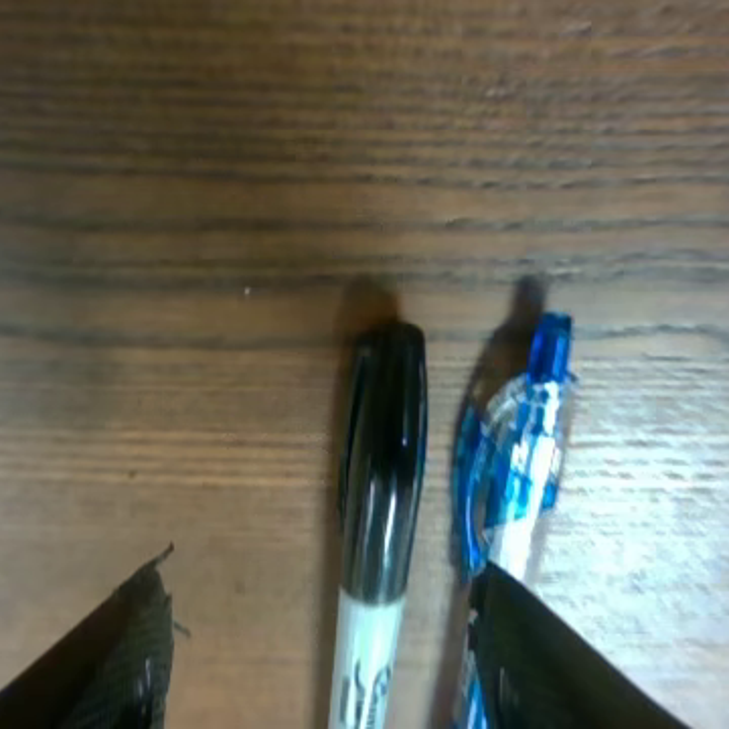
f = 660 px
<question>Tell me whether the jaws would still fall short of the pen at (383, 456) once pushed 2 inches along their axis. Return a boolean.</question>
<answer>false</answer>
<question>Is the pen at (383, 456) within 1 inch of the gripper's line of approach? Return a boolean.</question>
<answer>true</answer>
